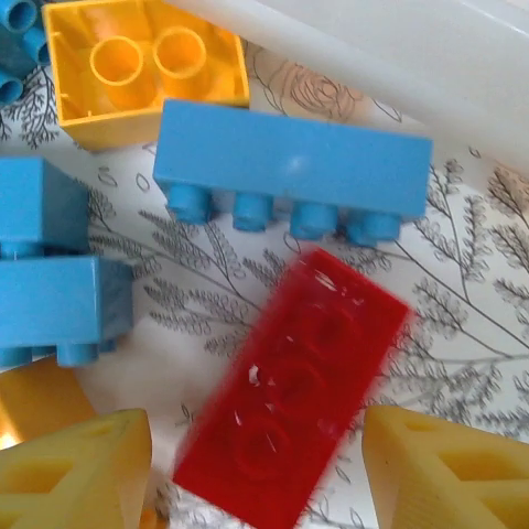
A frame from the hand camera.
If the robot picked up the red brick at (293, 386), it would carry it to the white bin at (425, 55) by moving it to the right in the frame.
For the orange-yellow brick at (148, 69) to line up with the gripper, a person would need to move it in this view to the right.
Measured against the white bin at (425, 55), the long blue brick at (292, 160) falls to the left in the image.
